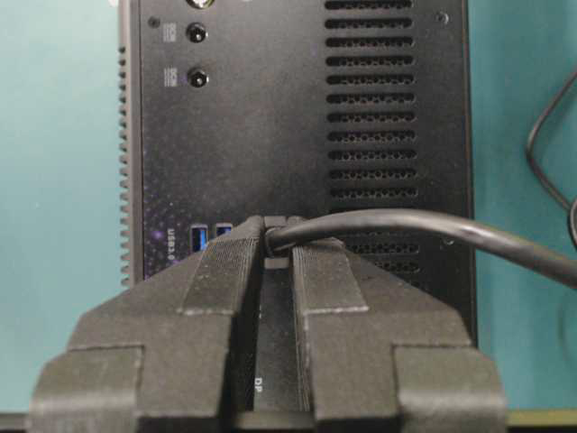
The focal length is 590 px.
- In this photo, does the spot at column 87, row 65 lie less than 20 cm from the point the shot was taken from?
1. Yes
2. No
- 2.
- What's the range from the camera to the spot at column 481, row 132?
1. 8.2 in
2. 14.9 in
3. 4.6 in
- 2.
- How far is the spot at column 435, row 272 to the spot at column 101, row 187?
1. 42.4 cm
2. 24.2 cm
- 2.
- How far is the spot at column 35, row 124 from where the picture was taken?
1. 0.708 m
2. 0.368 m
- 2.
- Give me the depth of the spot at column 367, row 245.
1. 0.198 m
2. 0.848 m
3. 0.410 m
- 1.
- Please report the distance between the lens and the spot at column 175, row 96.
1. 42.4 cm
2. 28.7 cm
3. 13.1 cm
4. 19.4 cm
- 4.
